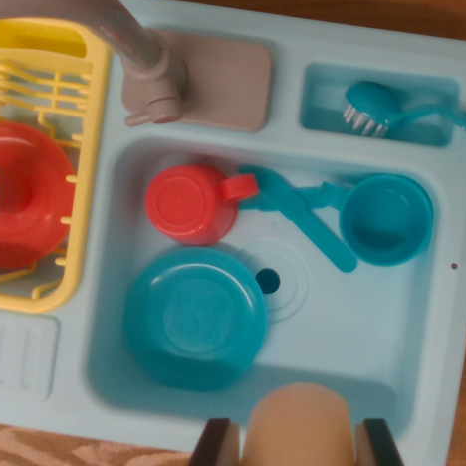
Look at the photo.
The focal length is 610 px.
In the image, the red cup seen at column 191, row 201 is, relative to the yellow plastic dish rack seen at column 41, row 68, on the right.
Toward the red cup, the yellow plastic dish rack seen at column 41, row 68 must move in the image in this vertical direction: down.
